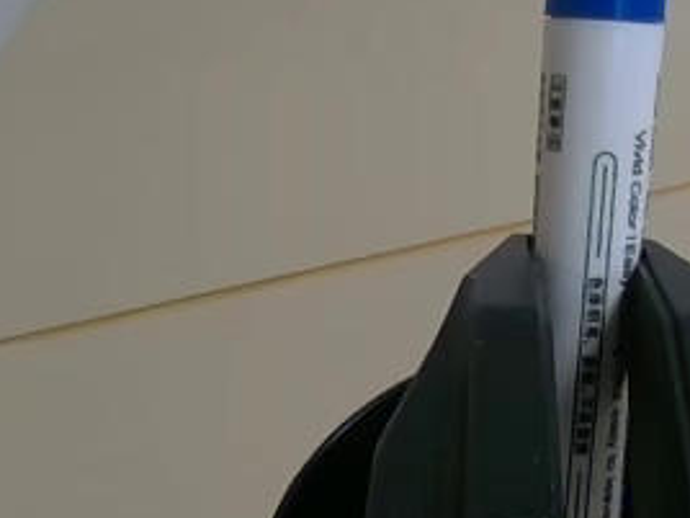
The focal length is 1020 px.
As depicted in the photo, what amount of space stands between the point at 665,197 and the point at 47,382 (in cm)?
24.9

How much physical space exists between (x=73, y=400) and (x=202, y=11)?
0.336 m

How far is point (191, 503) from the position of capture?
336 millimetres

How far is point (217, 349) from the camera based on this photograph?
0.393 metres

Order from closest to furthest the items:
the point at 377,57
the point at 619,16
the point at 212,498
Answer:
the point at 619,16 → the point at 212,498 → the point at 377,57

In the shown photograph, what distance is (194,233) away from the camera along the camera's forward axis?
462 millimetres

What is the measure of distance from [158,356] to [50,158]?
0.207 meters

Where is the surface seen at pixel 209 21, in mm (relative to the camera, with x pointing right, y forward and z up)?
(-83, 645, 149)

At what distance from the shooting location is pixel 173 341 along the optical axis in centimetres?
40.7

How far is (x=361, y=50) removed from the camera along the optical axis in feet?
1.795

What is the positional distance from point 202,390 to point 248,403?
0.072 feet

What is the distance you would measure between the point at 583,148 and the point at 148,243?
14.68 inches

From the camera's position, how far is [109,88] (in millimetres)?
614

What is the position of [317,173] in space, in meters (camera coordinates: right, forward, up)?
(-0.011, 0.466, 0.039)

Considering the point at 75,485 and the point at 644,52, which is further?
the point at 75,485

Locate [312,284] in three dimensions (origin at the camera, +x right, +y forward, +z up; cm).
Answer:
(-1.2, 40.5, -1.0)

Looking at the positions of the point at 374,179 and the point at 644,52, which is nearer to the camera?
the point at 644,52

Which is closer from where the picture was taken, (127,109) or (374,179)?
(374,179)

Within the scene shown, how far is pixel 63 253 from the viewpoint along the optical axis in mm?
487

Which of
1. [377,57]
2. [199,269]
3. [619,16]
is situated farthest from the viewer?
[377,57]

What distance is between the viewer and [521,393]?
95 millimetres

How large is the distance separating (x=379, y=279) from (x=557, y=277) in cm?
27.7

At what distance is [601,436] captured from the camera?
120 mm
